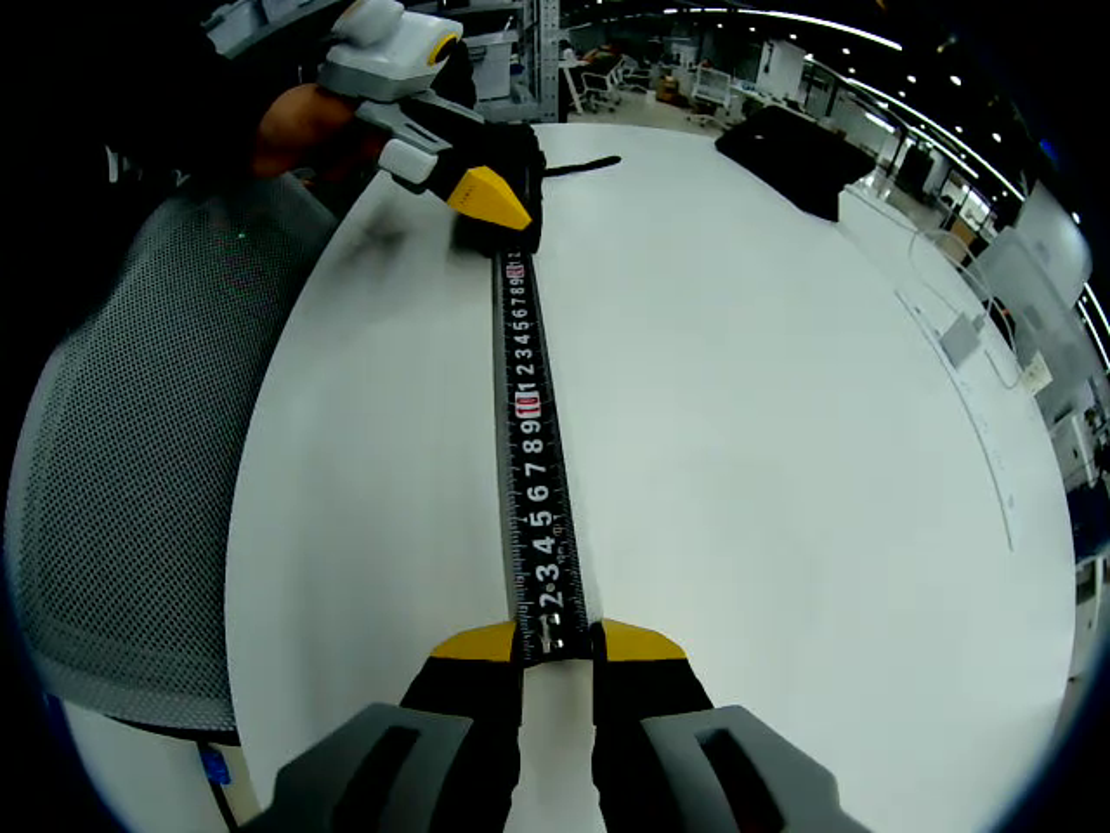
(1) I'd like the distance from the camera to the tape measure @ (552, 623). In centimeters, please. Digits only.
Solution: 10.6
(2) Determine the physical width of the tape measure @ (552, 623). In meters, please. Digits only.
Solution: 0.024
